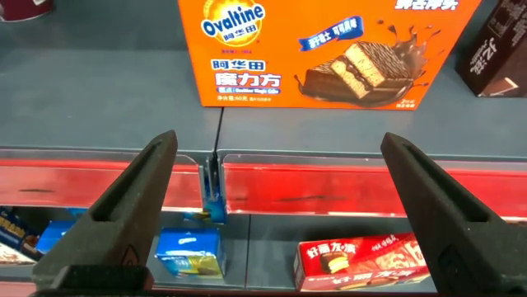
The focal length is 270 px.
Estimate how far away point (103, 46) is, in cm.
28.0
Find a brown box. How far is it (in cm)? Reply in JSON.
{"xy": [492, 64], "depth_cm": 21.3}
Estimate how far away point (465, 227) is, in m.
0.074
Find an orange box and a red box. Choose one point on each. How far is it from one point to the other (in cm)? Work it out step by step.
Orange box: pixel (310, 54), depth ~ 18.6 cm
Red box: pixel (347, 264), depth ~ 43.3 cm
Difference in the image plane ~ 27.3 cm
Depth difference = 43.3 - 18.6 = 24.7 cm
Distance = sqrt(difference in the image plane**2 + depth difference**2) = sqrt(27.3**2 + 24.7**2) = 36.8 cm
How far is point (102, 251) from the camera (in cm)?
6.6
